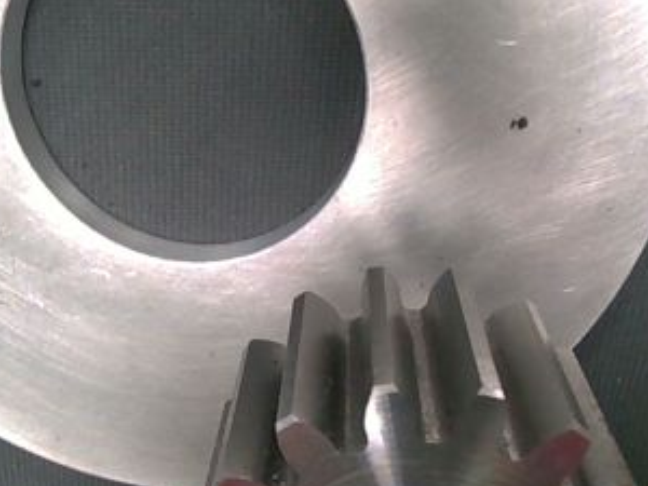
Of pixel 119,482 and pixel 571,52, is the latter farther from the camera? True or false?
Answer:
false
Please report the distance between the lens and pixel 255,173. Round it.
Answer:
0.12 metres
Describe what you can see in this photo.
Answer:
A large, flat silver metal disc with a round opening lies on a dark, finely textured surface. In front of it, at the bottom of the view, is part of a metal gear with thick teeth, some with red marks on their ends.
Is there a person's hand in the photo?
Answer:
No, there isn't.
The flat round silver disc at pixel 515,50 — depth? Round it.
Answer:
0.11 metres
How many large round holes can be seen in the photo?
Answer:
One.
